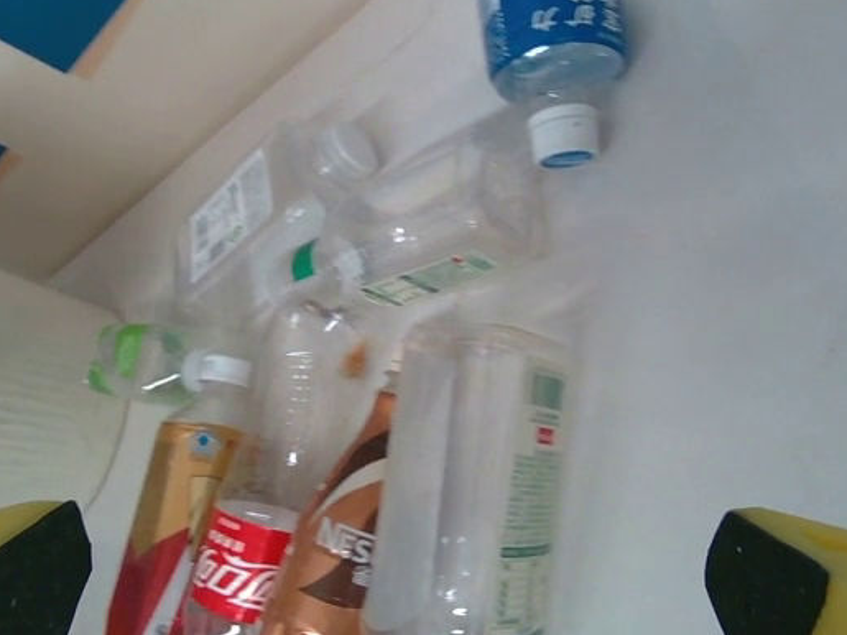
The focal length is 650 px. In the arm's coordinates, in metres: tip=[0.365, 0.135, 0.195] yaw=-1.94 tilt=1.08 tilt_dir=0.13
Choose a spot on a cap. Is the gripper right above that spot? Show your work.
Cap: pixel (564, 132)
Going straight down, the gripper lands at: (754, 570)
Gap right in the picture ≈ -0.034 m
Gap up in the picture ≈ 0.183 m
Picture right, in the arm's axes = (cos(yaw), sin(yaw)) = (cos(-1.94), sin(-1.94)) = (-0.361, -0.933)
Picture up, in the arm's axes = (-sin(yaw), cos(yaw)) = (0.933, -0.361)
Move = gap right · picture right + gap up · picture up = -0.034 · (-0.361, -0.933) + 0.183 · (0.933, -0.361) = (0.183, -0.034) m
Target = tip + move = (0.365, 0.135) + (0.183, -0.034) = (0.548, 0.101) m
Distance to move = √(0.183² + (-0.034)²) = 0.186 m
Lined up (within 0.02 m)? 0.186 ≥ 0.02, so no
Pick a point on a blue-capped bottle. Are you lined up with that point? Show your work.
Blue-capped bottle: pixel (550, 2)
Going straight down, the gripper lands at: (754, 570)
Gap right in the picture ≈ -0.019 m
Gap up in the picture ≈ 0.227 m
Picture right, in the arm's axes = (cos(yaw), sin(yaw)) = (cos(-1.94), sin(-1.94)) = (-0.361, -0.933)
Picture up, in the arm's axes = (-sin(yaw), cos(yaw)) = (0.933, -0.361)
Move = gap right · picture right + gap up · picture up = -0.019 · (-0.361, -0.933) + 0.227 · (0.933, -0.361) = (0.219, -0.064) m
Target = tip + move = (0.365, 0.135) + (0.219, -0.064) = (0.584, 0.071) m
Distance to move = √(0.219² + (-0.064)²) = 0.228 m
Lined up (within 0.02 m)? 0.228 ≥ 0.02, so no
